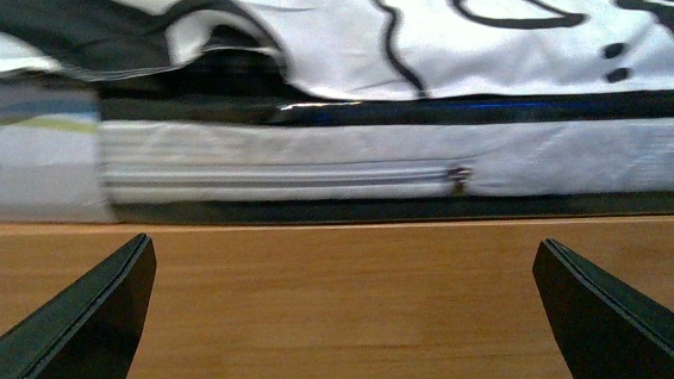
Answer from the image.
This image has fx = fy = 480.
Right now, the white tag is 23.7 centimeters from the gripper tips.
